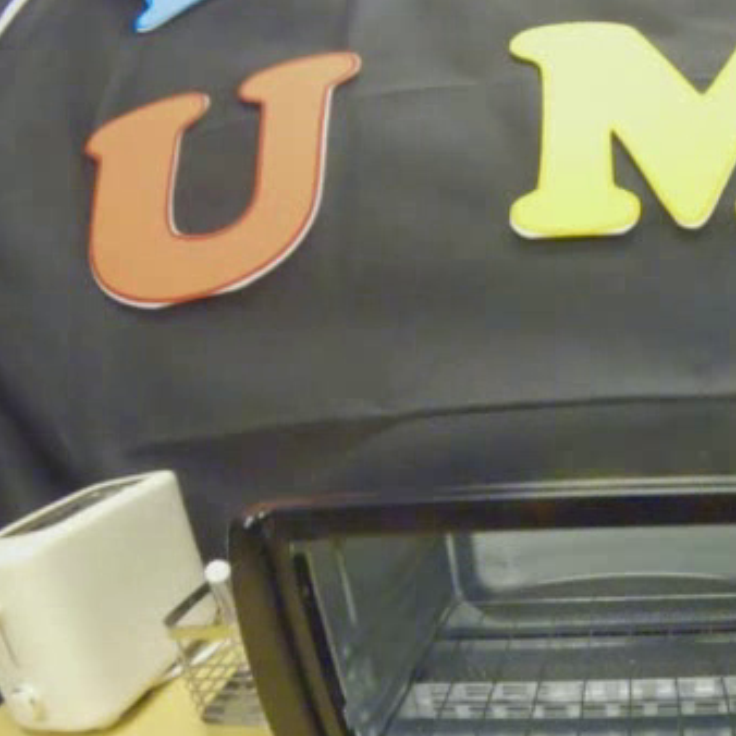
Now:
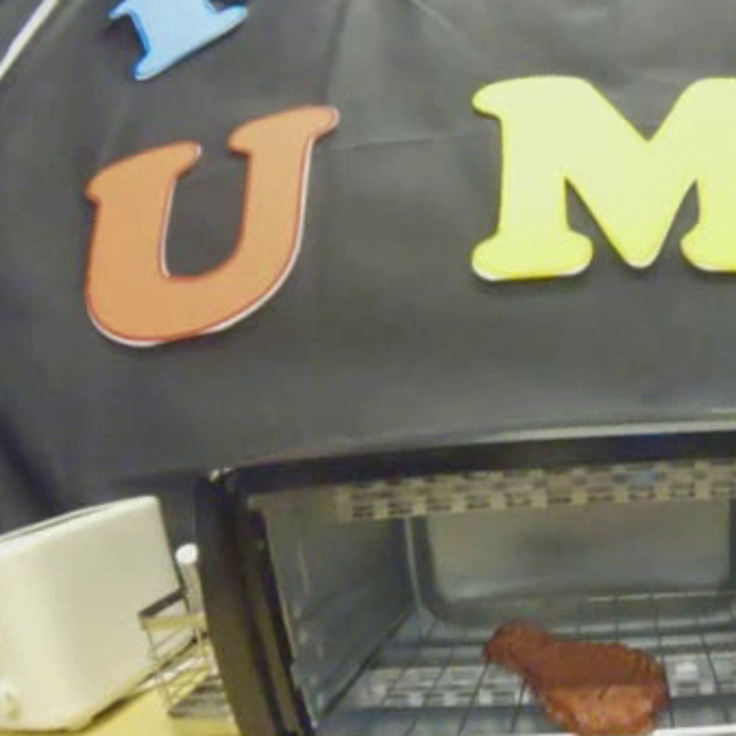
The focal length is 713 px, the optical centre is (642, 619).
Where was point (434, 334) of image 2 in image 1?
[468, 294]
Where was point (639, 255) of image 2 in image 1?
[690, 216]
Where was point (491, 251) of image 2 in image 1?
[529, 207]
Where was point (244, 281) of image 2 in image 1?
[261, 238]
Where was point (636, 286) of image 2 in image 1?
[687, 248]
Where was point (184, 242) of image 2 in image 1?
[193, 198]
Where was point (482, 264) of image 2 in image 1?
[520, 221]
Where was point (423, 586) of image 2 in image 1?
[464, 580]
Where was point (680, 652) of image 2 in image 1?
out of view
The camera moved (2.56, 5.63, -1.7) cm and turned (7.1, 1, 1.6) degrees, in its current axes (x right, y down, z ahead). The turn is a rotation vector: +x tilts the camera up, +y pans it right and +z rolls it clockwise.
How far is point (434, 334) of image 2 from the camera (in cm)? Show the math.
In image 1: (468, 294)
Lens distortion: too large to triangulate
Estimated depth ~ 58.8 cm
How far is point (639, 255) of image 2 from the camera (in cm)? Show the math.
In image 1: (690, 216)
Lens distortion: too large to triangulate
Estimated depth ~ 58.7 cm
